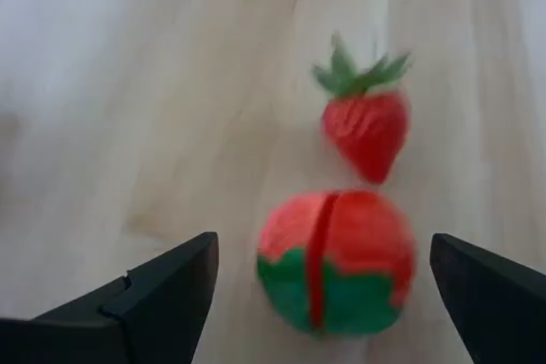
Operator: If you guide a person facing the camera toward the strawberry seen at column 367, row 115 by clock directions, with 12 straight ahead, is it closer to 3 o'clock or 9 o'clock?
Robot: 9 o'clock
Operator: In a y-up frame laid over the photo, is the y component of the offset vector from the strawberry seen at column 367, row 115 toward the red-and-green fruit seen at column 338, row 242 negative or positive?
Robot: negative
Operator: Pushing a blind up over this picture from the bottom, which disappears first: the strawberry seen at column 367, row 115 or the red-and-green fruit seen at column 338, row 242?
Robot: the red-and-green fruit
